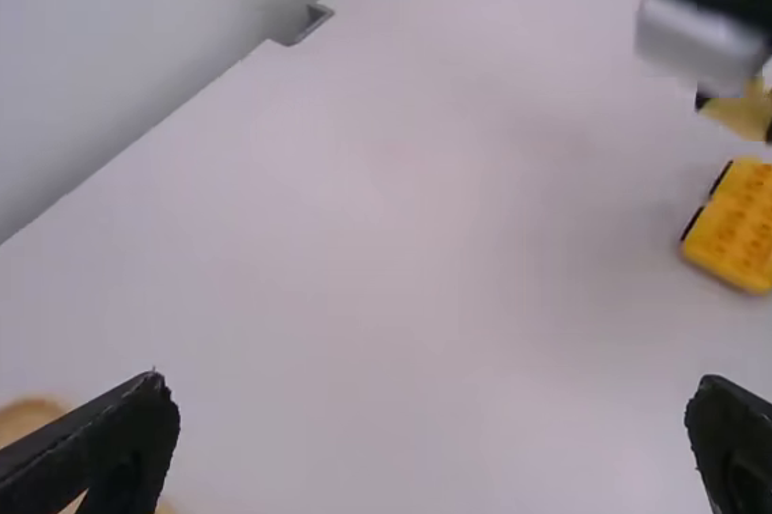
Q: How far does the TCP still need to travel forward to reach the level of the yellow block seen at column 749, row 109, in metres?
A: 0.185 metres
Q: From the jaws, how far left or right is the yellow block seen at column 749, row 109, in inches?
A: 6.2 inches to the right
